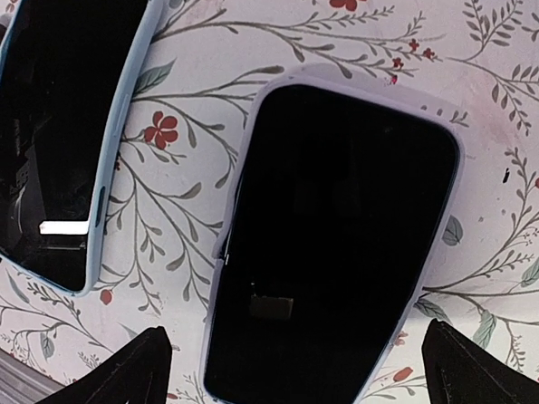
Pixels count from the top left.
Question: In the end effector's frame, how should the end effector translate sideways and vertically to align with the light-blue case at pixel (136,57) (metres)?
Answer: You'd move 0.060 metres left and 0.090 metres up.

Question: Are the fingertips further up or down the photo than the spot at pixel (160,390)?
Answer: In the photo, the fingertips appear further up.

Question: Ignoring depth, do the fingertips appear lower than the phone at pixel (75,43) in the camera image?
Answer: Yes.

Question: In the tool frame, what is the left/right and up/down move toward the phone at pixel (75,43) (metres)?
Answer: Move the gripper 0.088 metres left and 0.100 metres up.

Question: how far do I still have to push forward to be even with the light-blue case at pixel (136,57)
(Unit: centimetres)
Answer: The light-blue case at pixel (136,57): 5.0 centimetres.

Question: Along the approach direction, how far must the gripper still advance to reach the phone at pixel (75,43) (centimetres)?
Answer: Approximately 4.8 centimetres.

